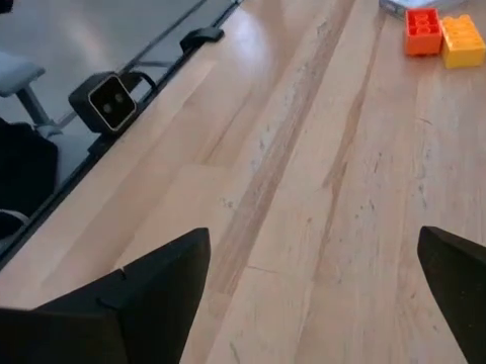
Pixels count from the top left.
A vertical line starts at the photo's centre and slides sideways. To reach a side edge without ever crossing the yellow brick at pixel (464, 47), which way should it slide, right or left?
=> left
Is the gripper's right side, from the camera's view, the side facing the orange brick at pixel (423, 33)?
=> yes
Would telling the robot to swing its gripper leftward in the camera frame send it toward it or away from it, with respect to the orange brick at pixel (423, 33)?
=> away from it
